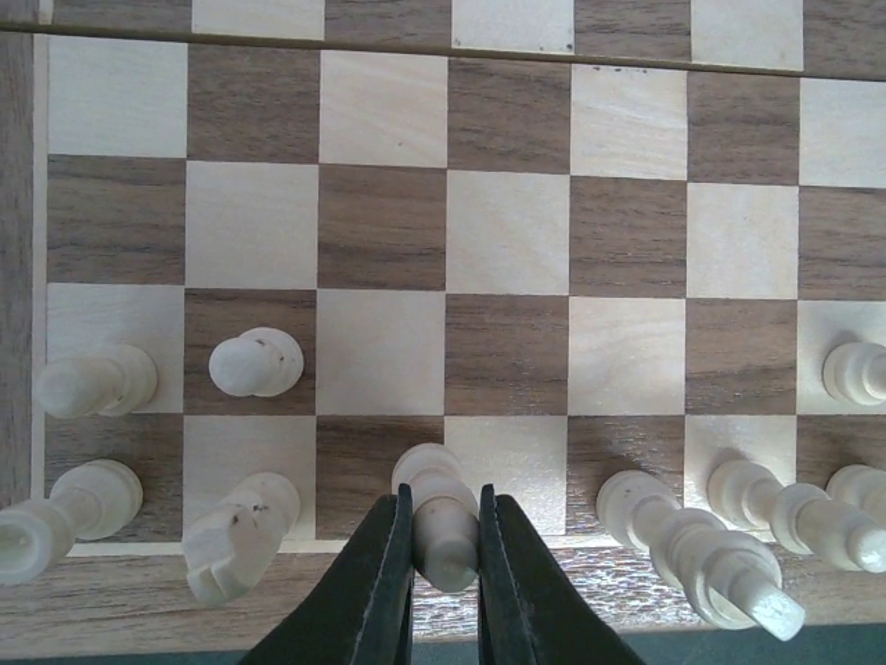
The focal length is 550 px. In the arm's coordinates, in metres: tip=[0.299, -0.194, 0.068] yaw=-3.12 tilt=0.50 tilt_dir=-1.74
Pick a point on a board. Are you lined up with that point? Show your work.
Board: at (568, 273)
Spot straight below the gripper: (449, 523)
Gap right in the picture ≈ 0.033 m
Gap up in the picture ≈ 0.050 m
Picture right, in the arm's axes = (cos(yaw), sin(yaw)) = (cos(-3.12), sin(-3.12)) = (-1.000, -0.022)
Picture up, in the arm's axes = (-sin(yaw), cos(yaw)) = (0.022, -1.000)
Move = gap right × picture right + gap up × picture up = 0.033 × (-1.000, -0.022) + 0.050 × (0.022, -1.000) = (-0.032, -0.051) m
Goal = tip + move = (0.299, -0.194) + (-0.032, -0.051) = (0.267, -0.245) m
Length of the move = √((-0.032)² + (-0.051)²) = 0.060 m
Lined up (within 0.02 m)? 0.060 ≥ 0.02, so no
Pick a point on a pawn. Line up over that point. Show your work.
Pawn: at (259, 363)
Spot straight below the gripper: (449, 523)
Gap right in the picture ≈ -0.035 m
Gap up in the picture ≈ 0.028 m
Picture right, in the arm's axes = (cos(yaw), sin(yaw)) = (cos(-3.12), sin(-3.12)) = (-1.000, -0.022)
Picture up, in the arm's axes = (-sin(yaw), cos(yaw)) = (0.022, -1.000)
Move = gap right × picture right + gap up × picture up = -0.035 × (-1.000, -0.022) + 0.028 × (0.022, -1.000) = (0.036, -0.027) m
Goal = tip + move = (0.299, -0.194) + (0.036, -0.027) = (0.335, -0.221) m
Length of the move = √(0.036² + (-0.027)²) = 0.045 m
Lined up to begin with (within 0.02 m)? 0.045 ≥ 0.02, so no
